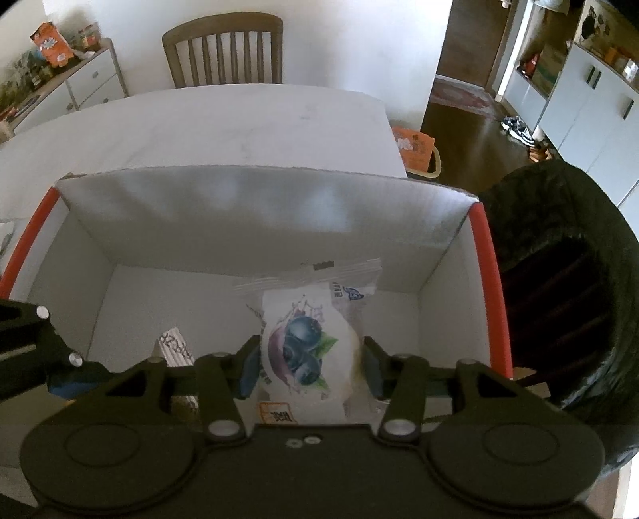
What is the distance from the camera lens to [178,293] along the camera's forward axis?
220 mm

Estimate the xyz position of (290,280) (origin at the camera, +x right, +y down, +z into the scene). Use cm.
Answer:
(-1.2, 0.4, 14.8)

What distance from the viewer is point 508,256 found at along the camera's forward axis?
15.71 inches

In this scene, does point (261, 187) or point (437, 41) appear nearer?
point (261, 187)

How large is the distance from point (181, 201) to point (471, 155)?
190.0 cm

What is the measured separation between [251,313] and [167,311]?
6.9 cm

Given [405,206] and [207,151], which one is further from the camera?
[207,151]

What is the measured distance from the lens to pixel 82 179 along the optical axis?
141mm

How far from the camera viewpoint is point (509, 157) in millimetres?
1614

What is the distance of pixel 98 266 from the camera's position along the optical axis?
207mm

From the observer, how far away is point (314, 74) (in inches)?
36.80

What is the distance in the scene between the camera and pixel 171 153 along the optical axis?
313mm

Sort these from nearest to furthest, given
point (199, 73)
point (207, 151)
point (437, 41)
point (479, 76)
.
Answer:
point (207, 151) < point (437, 41) < point (199, 73) < point (479, 76)

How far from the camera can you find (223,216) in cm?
16.8

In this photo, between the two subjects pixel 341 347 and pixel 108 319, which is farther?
pixel 108 319

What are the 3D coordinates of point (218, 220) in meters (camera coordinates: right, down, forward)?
(-0.058, -0.031, 0.171)

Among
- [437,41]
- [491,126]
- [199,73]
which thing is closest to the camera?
[437,41]

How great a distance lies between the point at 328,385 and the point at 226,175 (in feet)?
0.369

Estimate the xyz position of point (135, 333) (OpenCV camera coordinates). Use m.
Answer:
(-0.142, 0.048, 0.201)

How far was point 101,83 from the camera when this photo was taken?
755 millimetres

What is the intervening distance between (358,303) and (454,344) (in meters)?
0.058

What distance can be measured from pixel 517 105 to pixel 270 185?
2791mm

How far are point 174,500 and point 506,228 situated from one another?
521 mm
